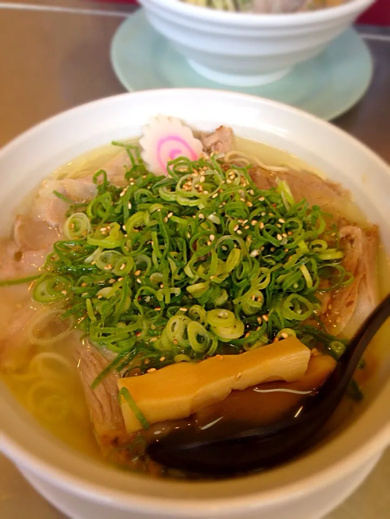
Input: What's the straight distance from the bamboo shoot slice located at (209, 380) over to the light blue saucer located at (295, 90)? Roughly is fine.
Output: 232 millimeters
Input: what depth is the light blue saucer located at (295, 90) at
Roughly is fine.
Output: 417 millimeters
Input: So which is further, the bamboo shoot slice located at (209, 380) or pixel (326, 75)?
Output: pixel (326, 75)
